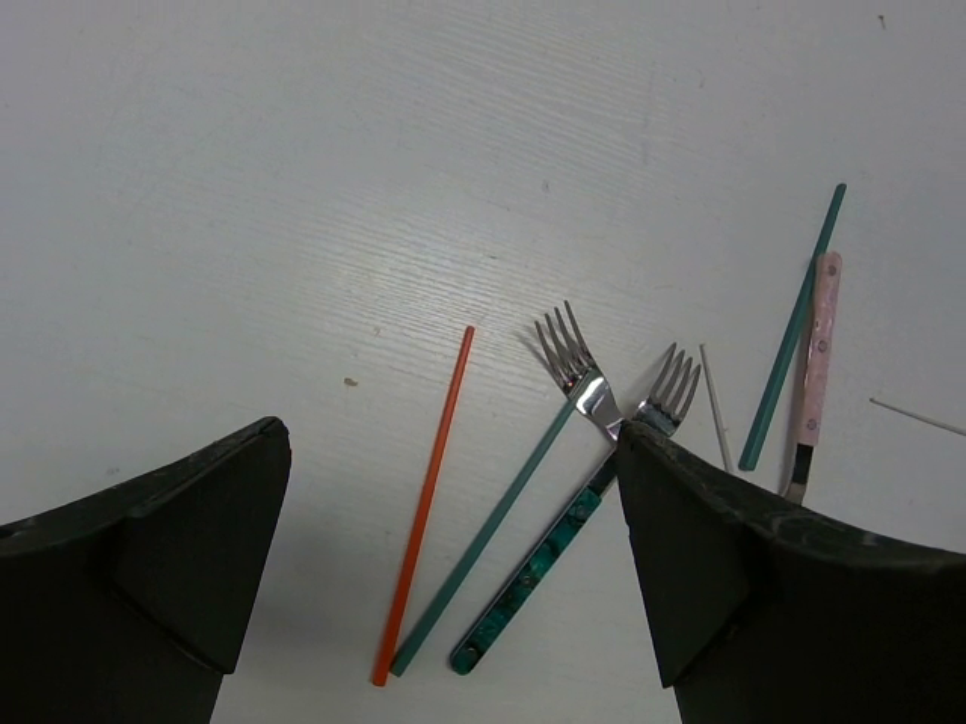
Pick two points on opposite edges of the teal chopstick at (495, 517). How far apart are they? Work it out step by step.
Physical span ≈ 16.6 cm
Edge pixels: (392, 673), (571, 405)
Span in the image = √((571 − 392)² + (673 − 405)²) = 322 px
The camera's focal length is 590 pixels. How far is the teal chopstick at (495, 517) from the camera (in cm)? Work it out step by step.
Depth = focal length × physical span ÷ span in the image = 590 × 16.6 ÷ 322 = 30.4 cm
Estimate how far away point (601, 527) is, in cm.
32.2
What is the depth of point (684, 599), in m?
0.10
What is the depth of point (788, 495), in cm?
33.8
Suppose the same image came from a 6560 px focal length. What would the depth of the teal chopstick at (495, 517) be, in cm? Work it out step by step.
Depth = focal length × physical span ÷ span in the image = 6560 × 16.6 ÷ 322 = 338.2 cm
